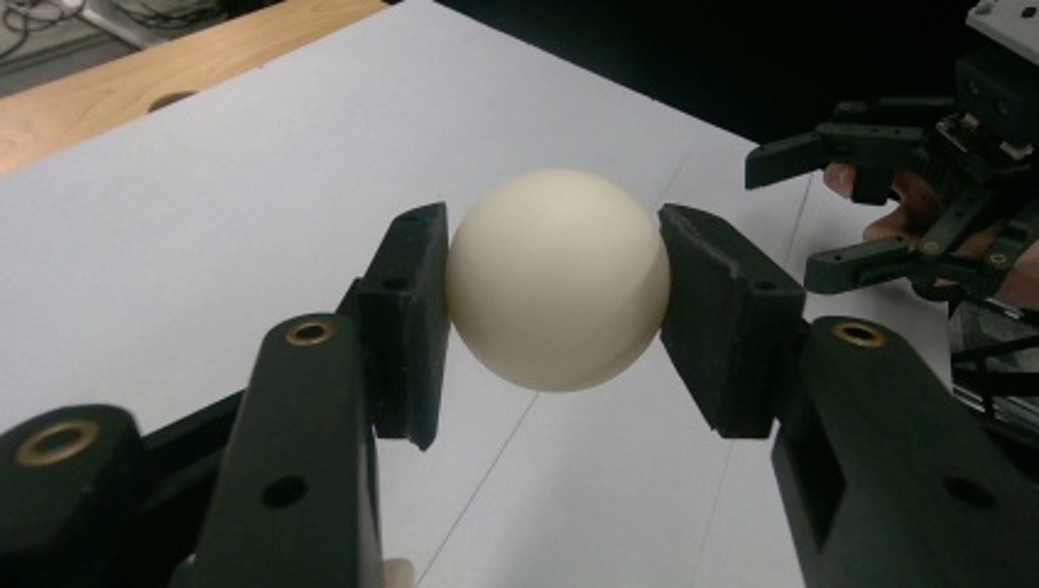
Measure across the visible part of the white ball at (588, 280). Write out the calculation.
Actual size: about 4.3 cm
Edge pixels: (447, 280), (667, 280)
Size in pixels = 667 - 447 = 220 px
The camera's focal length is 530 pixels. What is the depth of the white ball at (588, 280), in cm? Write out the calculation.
Distance = focal length * actual size / size in pixels = 530 * 4.3 / 220 = 10.4 cm
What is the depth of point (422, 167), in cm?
35.0
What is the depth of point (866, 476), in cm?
5.6
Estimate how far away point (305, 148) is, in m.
0.342
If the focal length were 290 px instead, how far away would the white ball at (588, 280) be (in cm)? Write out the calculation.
Distance = focal length * actual size / size in pixels = 290 * 4.3 / 220 = 5.7 cm
